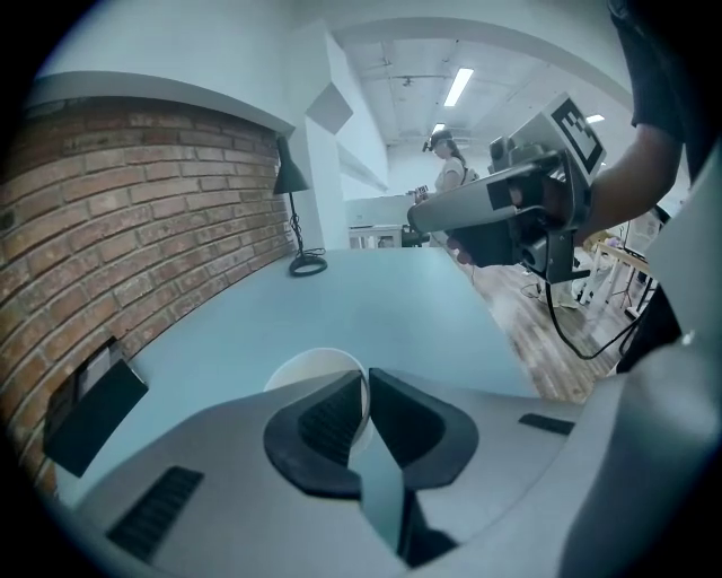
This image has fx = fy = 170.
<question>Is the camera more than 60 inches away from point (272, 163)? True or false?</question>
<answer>False.</answer>
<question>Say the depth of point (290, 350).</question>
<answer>Somewhere near 10.6 inches.</answer>
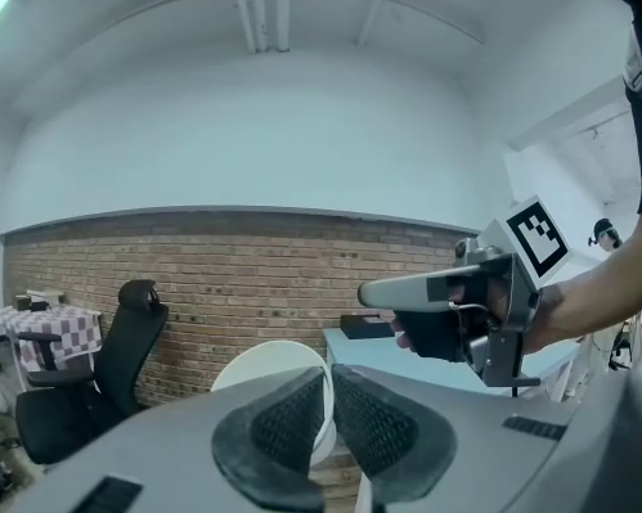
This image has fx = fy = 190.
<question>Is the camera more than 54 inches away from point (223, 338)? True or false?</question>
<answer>False.</answer>
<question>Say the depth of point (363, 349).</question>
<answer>Somewhere near 30.9 inches.</answer>
